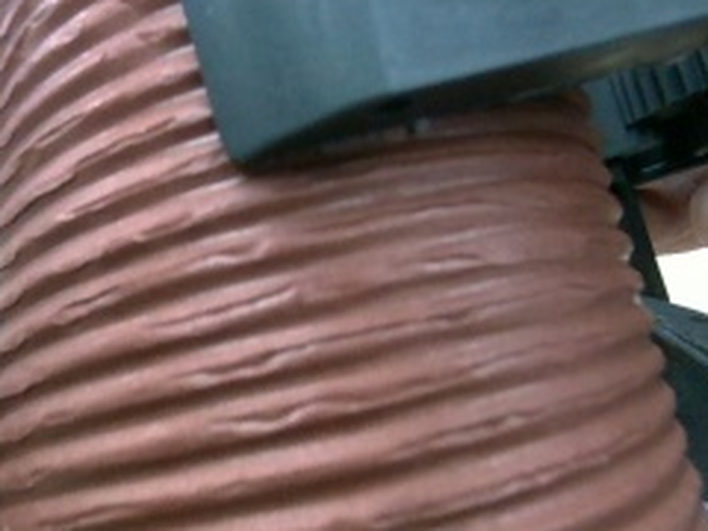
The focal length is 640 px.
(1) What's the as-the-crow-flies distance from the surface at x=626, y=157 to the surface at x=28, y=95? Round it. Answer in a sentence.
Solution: The actual distance between the surface at x=626, y=157 and the surface at x=28, y=95 is close to 4 inches.
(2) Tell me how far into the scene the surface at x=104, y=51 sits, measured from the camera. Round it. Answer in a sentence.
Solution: The distance between the lens and the surface at x=104, y=51 is 2 inches.
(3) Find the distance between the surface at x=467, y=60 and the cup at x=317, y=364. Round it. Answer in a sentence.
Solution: The real-world distance between the surface at x=467, y=60 and the cup at x=317, y=364 is approximately 1 inch.
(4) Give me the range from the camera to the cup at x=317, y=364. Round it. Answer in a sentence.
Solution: The distance from the camera to the cup at x=317, y=364 is 2 inches.
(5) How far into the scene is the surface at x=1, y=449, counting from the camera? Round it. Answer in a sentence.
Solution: The estimated depth of the surface at x=1, y=449 from the camera is 2 inches.
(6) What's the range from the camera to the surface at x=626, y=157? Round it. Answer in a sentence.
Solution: The range from the camera to the surface at x=626, y=157 is 5 inches.
